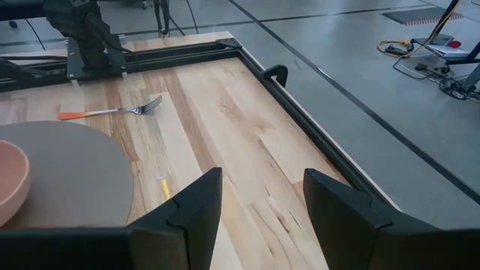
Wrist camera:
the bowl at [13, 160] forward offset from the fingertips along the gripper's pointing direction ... 205mm
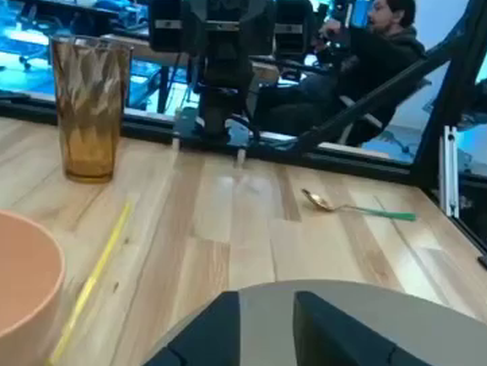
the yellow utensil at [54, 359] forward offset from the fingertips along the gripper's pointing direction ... 150mm
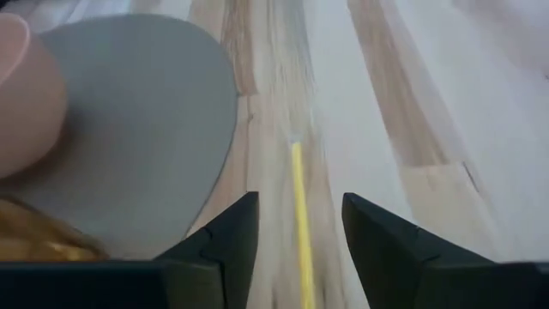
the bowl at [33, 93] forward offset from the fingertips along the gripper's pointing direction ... 97mm
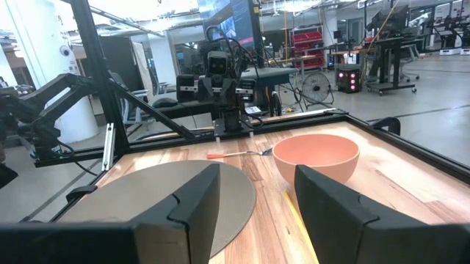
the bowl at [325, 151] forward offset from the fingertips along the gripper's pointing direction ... 343mm
